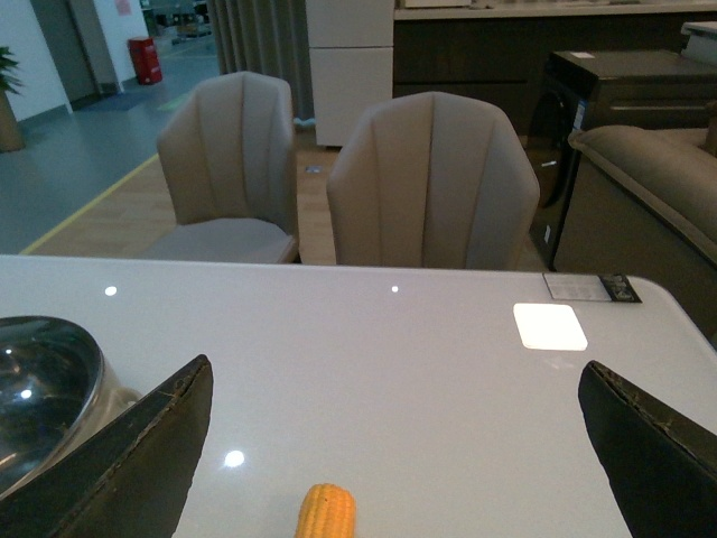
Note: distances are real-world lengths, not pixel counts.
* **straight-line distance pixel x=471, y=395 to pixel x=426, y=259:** 63 centimeters
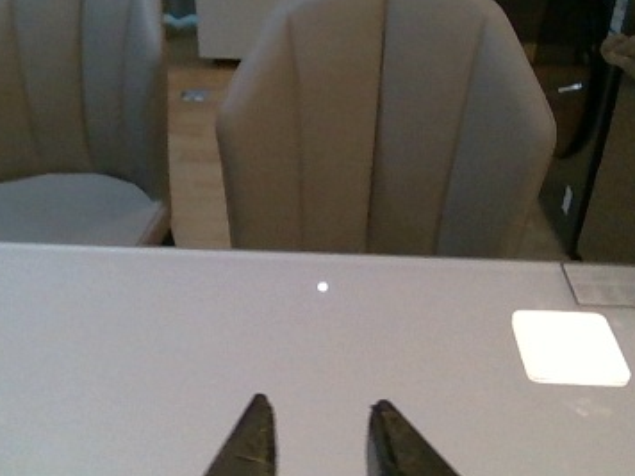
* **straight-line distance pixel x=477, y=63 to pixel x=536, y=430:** 63 centimeters
